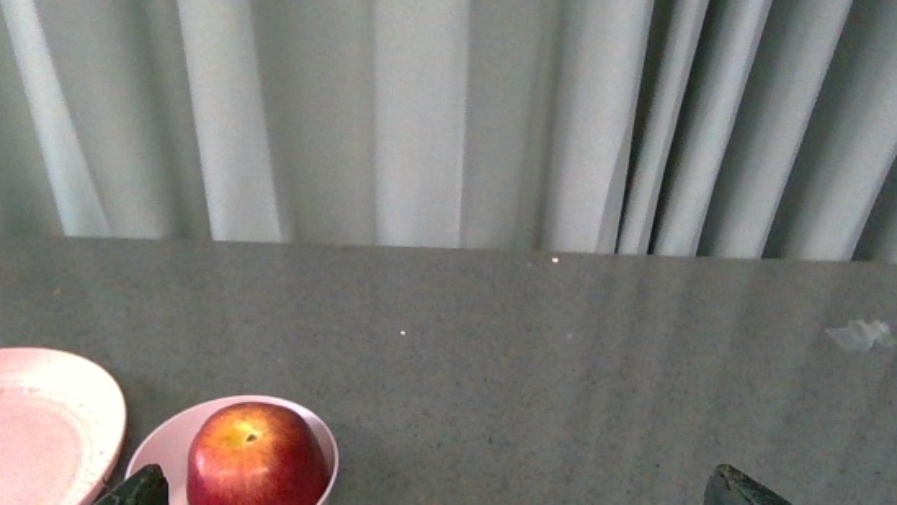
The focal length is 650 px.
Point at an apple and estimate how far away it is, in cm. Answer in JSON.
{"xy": [257, 468], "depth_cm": 34.2}
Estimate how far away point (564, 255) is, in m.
0.702
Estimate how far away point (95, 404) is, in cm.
46.8
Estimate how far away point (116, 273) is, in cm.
66.5
